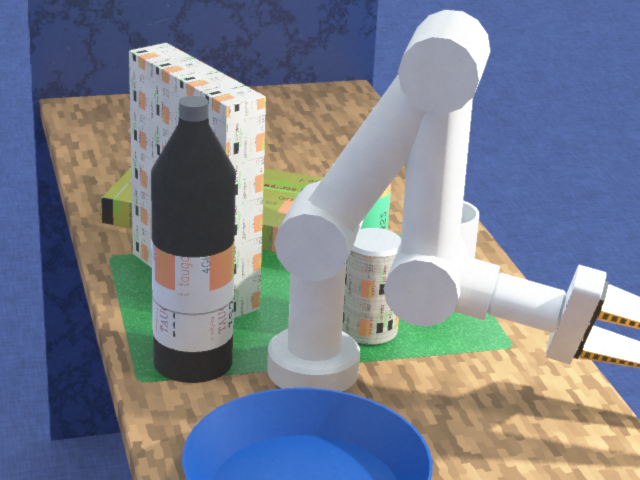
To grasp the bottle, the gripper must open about 9cm.
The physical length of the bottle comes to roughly 32cm.
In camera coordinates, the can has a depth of 160cm.
